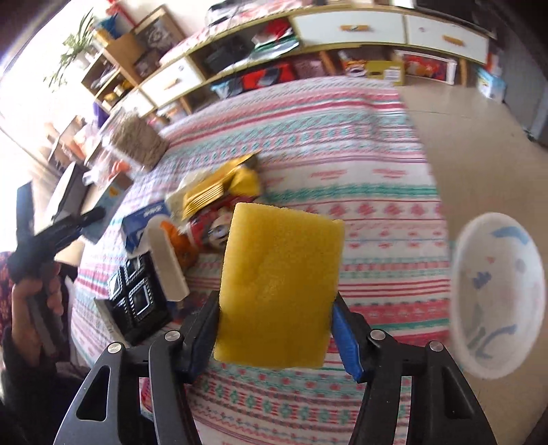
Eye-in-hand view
Point (328, 378) lies at roughly 14.8 centimetres from the camera.
Point (213, 409) is at a depth of 16.5 centimetres.
The depth at the yellow rectangular sponge located at (281, 291) is 9.8 centimetres.
Along the camera's viewing axis, point (238, 61) is 73.8 centimetres out.
